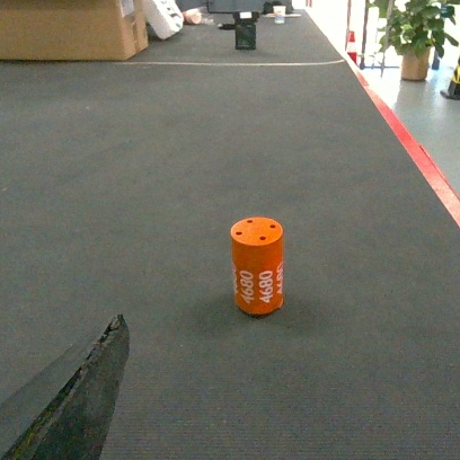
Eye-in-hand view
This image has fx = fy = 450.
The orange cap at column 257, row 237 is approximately 42 mm in width.
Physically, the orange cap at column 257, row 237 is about 87 mm in length.
